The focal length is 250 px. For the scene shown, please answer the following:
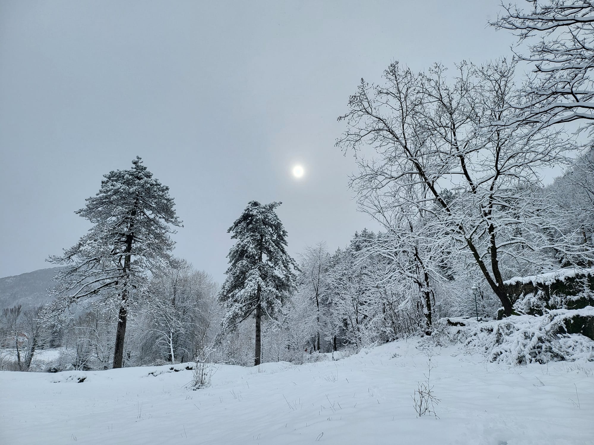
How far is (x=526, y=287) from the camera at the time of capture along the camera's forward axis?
6957mm

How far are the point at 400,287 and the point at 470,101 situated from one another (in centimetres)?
644

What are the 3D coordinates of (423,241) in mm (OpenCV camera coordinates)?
(4889, 738, 9750)

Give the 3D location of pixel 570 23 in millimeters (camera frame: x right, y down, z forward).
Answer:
(4472, -3245, 4133)

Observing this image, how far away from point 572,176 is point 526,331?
2483cm

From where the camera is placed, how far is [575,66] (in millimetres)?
3979

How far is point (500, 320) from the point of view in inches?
251

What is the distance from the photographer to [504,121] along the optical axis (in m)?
4.39

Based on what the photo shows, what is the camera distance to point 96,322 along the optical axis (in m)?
24.0

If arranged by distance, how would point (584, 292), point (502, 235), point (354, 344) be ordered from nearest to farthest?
point (584, 292) < point (502, 235) < point (354, 344)

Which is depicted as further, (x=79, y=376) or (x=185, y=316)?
(x=185, y=316)

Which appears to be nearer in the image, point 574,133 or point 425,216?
point 574,133

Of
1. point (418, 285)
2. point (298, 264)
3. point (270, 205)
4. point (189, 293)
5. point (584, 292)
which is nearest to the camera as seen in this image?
point (584, 292)

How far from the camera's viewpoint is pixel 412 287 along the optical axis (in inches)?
366

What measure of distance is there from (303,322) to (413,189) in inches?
816

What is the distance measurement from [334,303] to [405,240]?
18624 millimetres

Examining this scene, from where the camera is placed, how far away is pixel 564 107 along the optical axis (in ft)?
13.1

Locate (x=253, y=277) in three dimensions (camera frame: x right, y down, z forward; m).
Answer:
(-2.69, 3.45, 15.78)

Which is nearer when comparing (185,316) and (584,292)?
(584,292)

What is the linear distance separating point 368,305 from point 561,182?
2340cm

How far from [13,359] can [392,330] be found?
40.7 metres

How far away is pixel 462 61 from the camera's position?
7.57 meters

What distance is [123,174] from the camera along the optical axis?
14.3m
